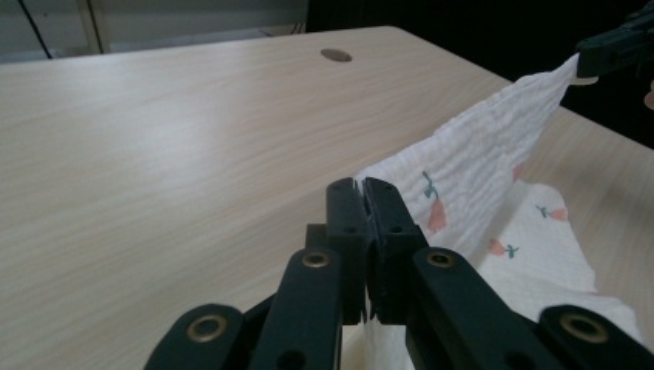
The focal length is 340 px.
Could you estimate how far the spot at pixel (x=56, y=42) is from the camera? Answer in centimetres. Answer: Roughly 113.2 cm from the viewpoint.
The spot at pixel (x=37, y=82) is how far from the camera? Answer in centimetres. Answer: 31.1 cm from the camera.
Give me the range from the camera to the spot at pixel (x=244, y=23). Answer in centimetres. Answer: Close to 157.8 cm.
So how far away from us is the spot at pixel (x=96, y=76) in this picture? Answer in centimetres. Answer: It's roughly 33.7 cm from the lens.
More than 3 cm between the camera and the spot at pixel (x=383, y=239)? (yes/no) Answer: Yes
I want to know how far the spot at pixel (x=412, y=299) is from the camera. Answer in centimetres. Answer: Maybe 7.4 cm.
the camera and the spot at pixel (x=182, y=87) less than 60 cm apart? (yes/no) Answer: Yes
